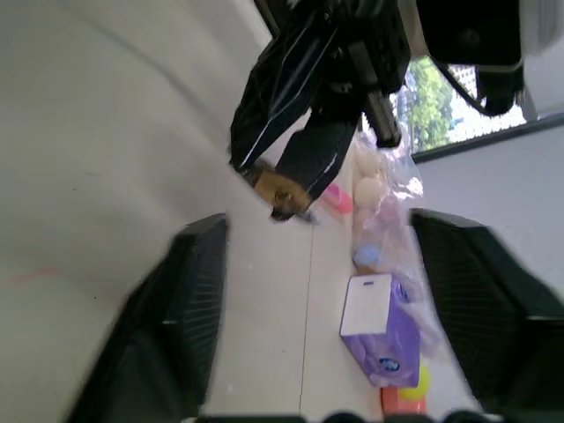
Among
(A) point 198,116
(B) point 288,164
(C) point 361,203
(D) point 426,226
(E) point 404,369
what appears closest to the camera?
(D) point 426,226

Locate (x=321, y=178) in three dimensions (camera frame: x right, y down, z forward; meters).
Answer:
(0.018, -0.013, 0.143)

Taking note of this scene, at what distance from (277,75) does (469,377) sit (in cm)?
9.3

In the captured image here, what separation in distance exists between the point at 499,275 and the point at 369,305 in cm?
37.4

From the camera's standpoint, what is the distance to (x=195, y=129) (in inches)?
10.73

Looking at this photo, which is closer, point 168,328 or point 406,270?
point 168,328

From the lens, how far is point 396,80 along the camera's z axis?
140 mm

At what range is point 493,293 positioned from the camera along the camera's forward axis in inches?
2.57

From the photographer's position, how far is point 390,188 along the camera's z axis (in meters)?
0.544

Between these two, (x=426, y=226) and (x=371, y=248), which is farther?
(x=371, y=248)

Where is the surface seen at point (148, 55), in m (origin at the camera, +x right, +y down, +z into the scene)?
(-0.093, -0.112, 0.247)

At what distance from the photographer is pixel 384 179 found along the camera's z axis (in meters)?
0.554

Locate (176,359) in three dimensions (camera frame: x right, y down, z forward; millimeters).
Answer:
(-19, 28, 65)

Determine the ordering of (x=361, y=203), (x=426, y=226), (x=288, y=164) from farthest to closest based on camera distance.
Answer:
(x=361, y=203) > (x=288, y=164) > (x=426, y=226)

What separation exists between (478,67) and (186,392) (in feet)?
0.476

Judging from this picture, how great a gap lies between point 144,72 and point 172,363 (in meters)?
0.227

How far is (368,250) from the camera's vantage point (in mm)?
495

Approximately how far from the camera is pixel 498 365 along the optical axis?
0.210 ft

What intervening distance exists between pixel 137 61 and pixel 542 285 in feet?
0.834

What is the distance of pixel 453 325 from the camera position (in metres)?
0.078

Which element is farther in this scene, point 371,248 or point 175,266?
point 371,248

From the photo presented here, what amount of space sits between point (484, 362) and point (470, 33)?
0.364ft

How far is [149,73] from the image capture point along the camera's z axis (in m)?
0.244
